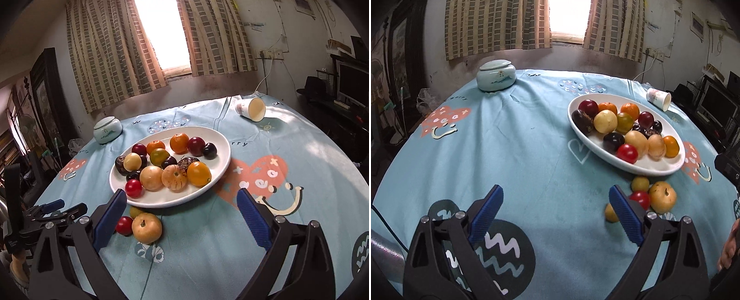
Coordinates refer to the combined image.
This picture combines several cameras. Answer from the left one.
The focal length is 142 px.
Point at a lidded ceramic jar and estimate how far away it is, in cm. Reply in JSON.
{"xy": [107, 130], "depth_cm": 52.1}
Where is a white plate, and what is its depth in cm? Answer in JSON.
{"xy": [227, 148], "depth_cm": 26.0}
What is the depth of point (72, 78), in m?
1.03
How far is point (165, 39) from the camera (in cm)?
83.5
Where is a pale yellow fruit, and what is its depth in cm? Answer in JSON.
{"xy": [151, 178], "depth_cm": 23.3}
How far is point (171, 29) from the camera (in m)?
0.78
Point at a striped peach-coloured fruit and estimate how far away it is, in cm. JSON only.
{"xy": [174, 177], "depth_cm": 21.8}
